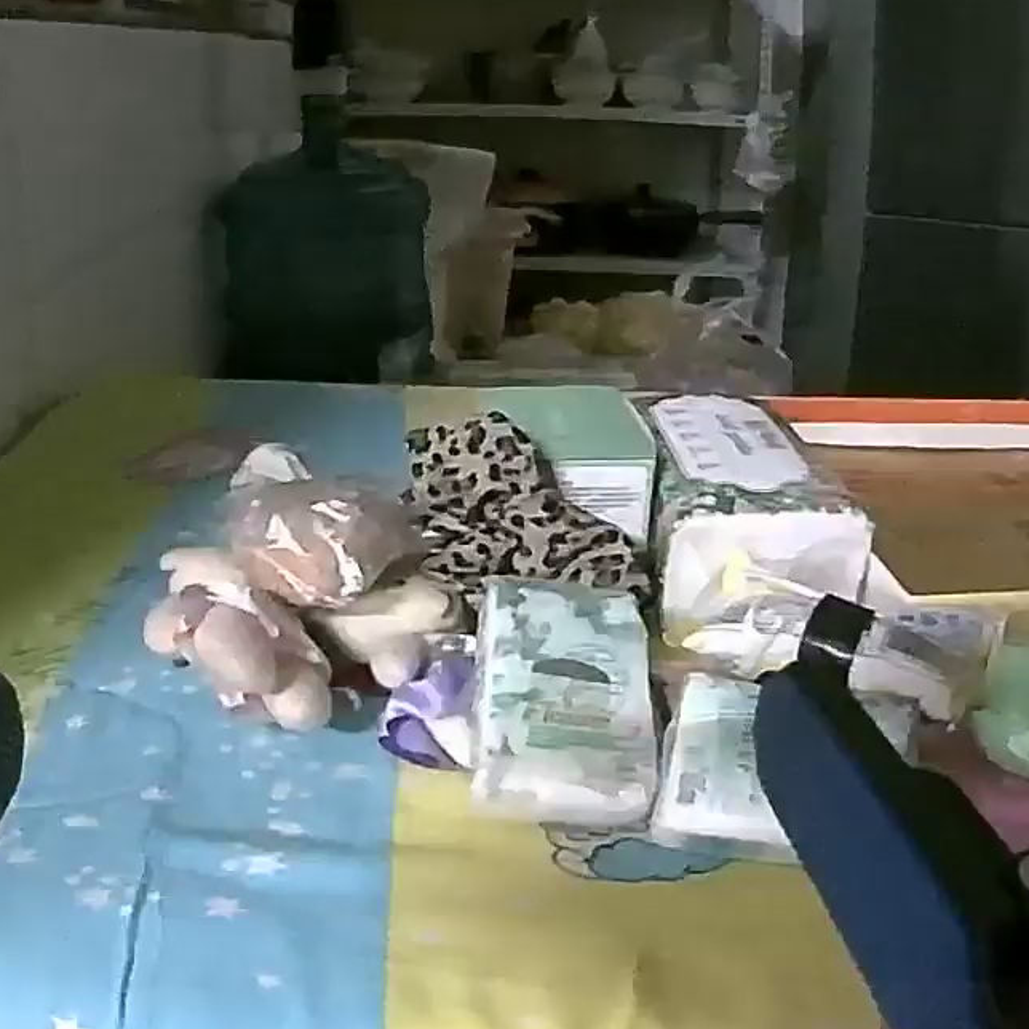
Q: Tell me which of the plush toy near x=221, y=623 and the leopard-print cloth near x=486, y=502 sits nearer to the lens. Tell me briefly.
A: The plush toy, it seems.
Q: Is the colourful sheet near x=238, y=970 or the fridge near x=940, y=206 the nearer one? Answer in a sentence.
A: The colourful sheet is the nearer one.
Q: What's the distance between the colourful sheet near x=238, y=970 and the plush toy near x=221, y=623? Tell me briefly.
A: Estimated: 10.8cm.
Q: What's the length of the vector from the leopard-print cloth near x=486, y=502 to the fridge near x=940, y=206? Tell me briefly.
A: About 198.9cm apart.
